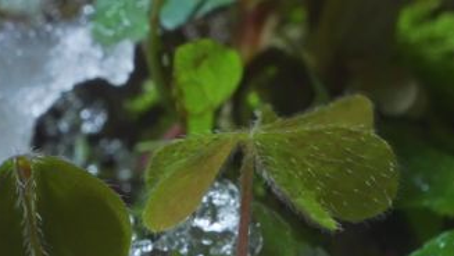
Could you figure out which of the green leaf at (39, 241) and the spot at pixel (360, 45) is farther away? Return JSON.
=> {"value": "spot at pixel (360, 45)"}
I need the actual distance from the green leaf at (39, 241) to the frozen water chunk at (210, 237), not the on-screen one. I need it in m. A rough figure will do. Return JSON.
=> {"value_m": 0.02}
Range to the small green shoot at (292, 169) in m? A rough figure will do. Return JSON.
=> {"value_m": 0.11}
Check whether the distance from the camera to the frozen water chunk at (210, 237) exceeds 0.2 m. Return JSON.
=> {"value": false}
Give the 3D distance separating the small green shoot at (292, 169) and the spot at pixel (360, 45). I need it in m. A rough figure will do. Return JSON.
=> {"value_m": 0.05}
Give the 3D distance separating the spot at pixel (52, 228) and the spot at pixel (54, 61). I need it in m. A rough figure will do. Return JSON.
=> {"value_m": 0.05}
